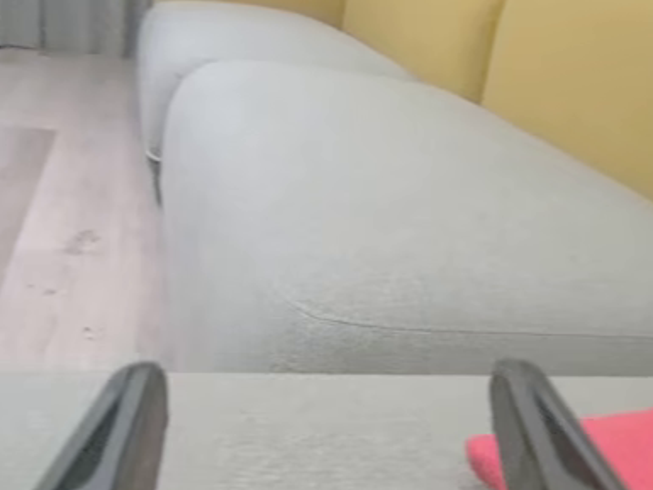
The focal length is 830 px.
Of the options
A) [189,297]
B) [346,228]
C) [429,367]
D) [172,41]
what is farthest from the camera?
[172,41]

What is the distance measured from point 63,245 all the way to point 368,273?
1.012 metres

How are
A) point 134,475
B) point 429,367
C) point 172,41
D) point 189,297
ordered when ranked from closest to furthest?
1. point 134,475
2. point 429,367
3. point 189,297
4. point 172,41

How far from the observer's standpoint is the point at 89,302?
131.5cm

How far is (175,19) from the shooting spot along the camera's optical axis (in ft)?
7.074

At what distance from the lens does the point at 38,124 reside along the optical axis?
229.3cm

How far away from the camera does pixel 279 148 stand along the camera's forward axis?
3.107ft

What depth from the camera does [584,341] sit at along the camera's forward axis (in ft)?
2.082

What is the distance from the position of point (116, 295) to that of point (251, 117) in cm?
43.3

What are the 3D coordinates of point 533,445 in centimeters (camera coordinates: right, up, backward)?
(2.2, -2.2, -8.9)

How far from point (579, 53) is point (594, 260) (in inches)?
28.15

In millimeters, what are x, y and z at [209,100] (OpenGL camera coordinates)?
(-176, 215, -1269)

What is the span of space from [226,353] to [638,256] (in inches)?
15.09

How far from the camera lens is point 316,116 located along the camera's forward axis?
1105 mm

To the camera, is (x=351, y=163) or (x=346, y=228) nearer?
(x=346, y=228)

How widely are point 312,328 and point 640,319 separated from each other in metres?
0.267

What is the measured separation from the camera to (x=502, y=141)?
1.143 meters

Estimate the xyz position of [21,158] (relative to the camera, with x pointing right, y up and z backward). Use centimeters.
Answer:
(-72.6, 20.4, -199.1)

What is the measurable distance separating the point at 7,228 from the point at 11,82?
135.5cm

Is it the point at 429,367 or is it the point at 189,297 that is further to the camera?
the point at 189,297

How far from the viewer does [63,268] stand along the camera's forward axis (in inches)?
55.75

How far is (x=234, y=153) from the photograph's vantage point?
0.971m

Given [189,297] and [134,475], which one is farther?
[189,297]
